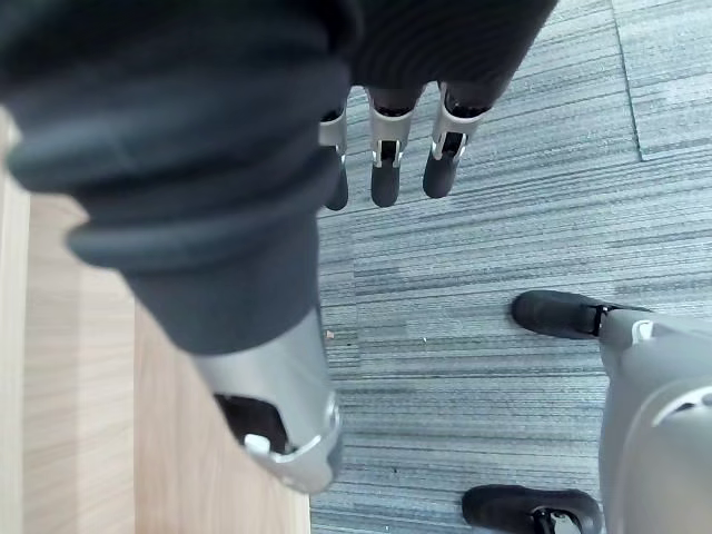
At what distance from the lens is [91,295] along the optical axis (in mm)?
651

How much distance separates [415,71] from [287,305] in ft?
0.173

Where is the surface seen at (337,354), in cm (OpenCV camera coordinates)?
(-1.4, 14.3, 64.7)

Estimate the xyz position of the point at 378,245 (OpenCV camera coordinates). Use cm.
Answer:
(6.4, -6.5, 63.4)

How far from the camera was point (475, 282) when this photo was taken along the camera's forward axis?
0.570 metres

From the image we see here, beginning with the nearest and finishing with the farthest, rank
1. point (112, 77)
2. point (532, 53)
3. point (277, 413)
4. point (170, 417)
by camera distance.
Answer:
point (112, 77) < point (277, 413) < point (532, 53) < point (170, 417)

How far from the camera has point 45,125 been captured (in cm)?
3.6

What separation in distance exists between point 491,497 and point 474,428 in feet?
0.330

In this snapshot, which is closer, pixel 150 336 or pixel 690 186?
pixel 690 186

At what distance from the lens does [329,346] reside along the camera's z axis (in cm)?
65.4

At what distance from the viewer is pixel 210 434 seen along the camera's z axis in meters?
0.641

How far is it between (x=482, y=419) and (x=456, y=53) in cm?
59.4

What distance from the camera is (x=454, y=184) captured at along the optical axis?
23.35 inches

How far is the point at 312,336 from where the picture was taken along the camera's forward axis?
0.061m

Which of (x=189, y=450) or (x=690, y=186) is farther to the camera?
(x=189, y=450)

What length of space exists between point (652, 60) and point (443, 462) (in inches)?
28.30

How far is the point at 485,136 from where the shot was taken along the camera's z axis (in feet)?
1.906

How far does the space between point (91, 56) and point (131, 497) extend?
89.4cm

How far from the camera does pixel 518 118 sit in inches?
22.26

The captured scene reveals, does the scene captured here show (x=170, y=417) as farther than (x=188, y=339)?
Yes

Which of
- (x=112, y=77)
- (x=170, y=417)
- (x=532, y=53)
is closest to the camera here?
(x=112, y=77)

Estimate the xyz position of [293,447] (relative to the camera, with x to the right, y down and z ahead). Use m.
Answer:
(-0.011, 0.035, 0.071)

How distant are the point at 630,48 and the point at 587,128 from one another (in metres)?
0.142
